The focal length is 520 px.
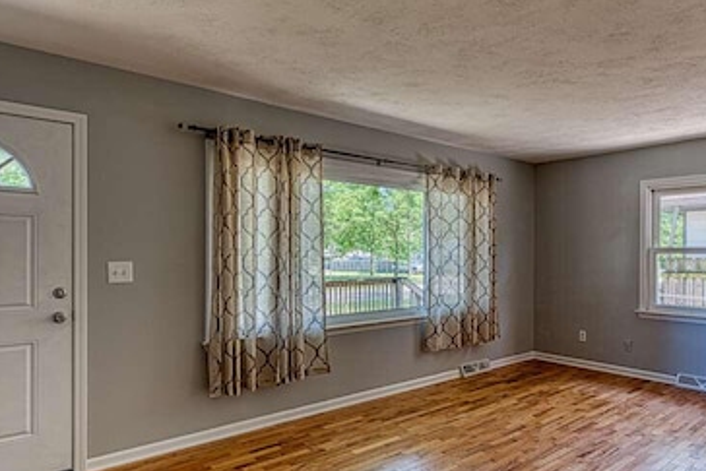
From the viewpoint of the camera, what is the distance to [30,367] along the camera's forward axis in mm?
3039

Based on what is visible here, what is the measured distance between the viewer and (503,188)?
562cm

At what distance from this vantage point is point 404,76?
127 inches

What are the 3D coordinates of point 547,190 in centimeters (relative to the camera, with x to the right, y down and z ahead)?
(228, -52, 581)

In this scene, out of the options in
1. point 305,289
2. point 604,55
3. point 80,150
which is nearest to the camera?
point 604,55

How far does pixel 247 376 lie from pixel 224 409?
0.28 m

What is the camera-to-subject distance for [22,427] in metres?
3.01

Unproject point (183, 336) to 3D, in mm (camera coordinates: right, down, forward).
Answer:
(-1075, 662, 3531)

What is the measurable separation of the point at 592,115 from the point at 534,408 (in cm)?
238

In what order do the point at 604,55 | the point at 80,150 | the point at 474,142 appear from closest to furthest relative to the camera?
the point at 604,55
the point at 80,150
the point at 474,142

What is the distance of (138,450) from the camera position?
3.34m

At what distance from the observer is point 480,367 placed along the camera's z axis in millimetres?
5267

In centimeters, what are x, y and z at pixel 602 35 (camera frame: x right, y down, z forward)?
(124, -99, 247)

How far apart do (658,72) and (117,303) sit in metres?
3.50

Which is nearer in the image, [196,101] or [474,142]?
[196,101]

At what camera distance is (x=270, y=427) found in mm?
3809

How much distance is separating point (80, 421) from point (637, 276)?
4.82m

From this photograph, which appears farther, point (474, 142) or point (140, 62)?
point (474, 142)

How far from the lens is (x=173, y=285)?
3.50 metres

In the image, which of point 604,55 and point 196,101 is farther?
point 196,101

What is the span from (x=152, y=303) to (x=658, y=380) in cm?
451

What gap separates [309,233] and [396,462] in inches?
69.8

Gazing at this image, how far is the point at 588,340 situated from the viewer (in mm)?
5374
